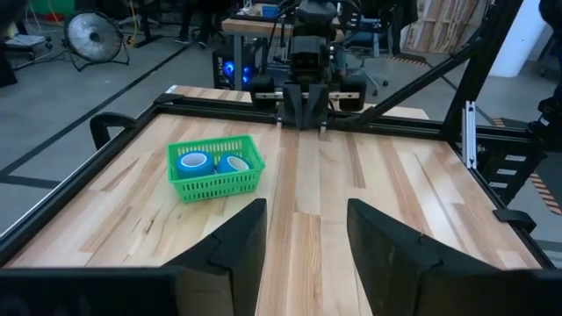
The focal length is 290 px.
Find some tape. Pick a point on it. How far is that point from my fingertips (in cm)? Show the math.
Where the fingertips would meet: at (309, 210), depth ≈ 11.0 cm
Tape: at (194, 162), depth ≈ 48.3 cm
Ahead = object depth - fingertip depth = 48.3 - 11.0 = 37.3 cm
Right of the fingertips ≈ -16.0 cm
Down from the fingertips ≈ -1.5 cm
Straight-line distance = √(ahead² + right² + down²) = √(37.3² + (-16.0)² + (-1.5)²) = 40.6 cm
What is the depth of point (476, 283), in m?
0.045
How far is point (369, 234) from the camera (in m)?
0.085
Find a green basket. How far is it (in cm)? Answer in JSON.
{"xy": [215, 185], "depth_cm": 45.9}
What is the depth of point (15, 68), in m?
3.140
